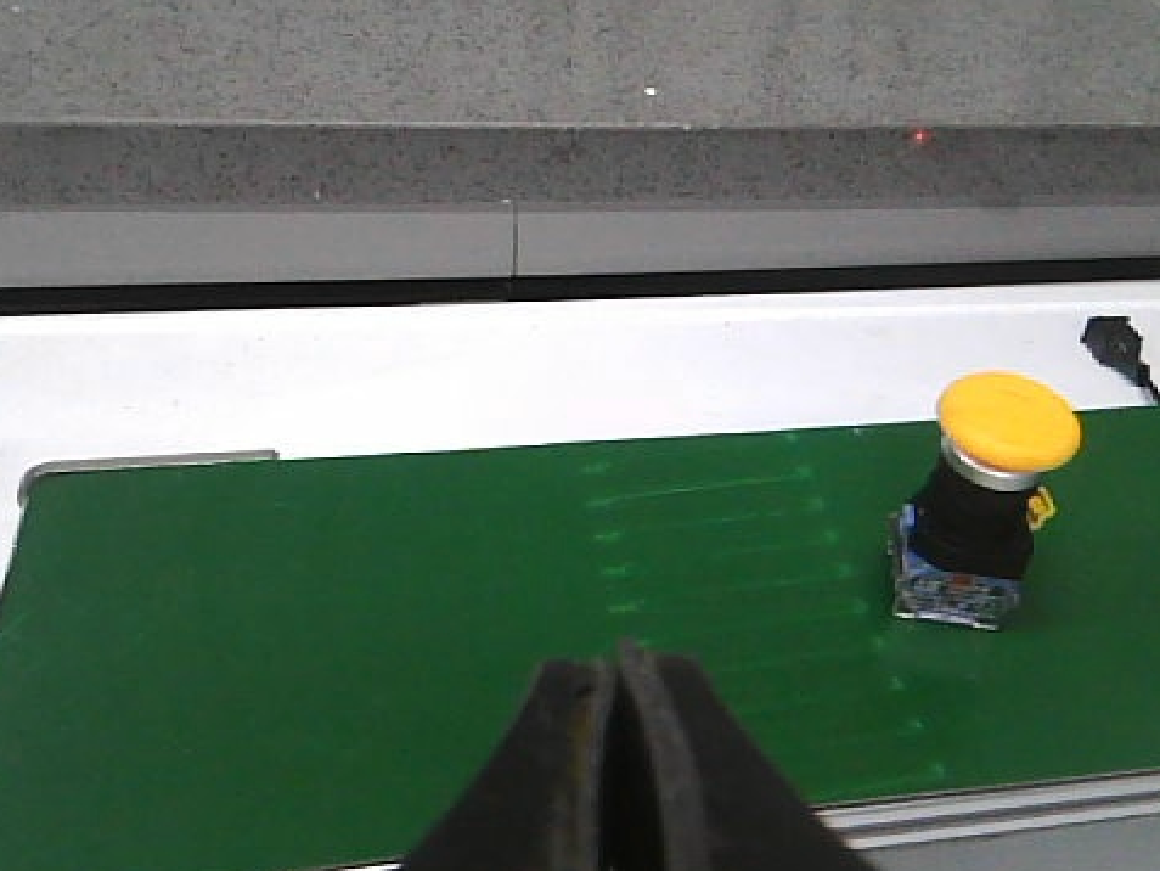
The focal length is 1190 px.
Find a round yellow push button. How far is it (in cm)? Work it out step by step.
Location: (1003, 419)
Endpoints: (939, 422), (1078, 422)
Apparent size = 1078 - 939 = 139 px
Physical size ≈ 3.8 cm
Distance from the camera = focal length · physical size / apparent size = 1190 · 3.8 / 139 = 32.5 cm
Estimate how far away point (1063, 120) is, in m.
0.56
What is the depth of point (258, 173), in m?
0.52
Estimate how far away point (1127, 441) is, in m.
0.44
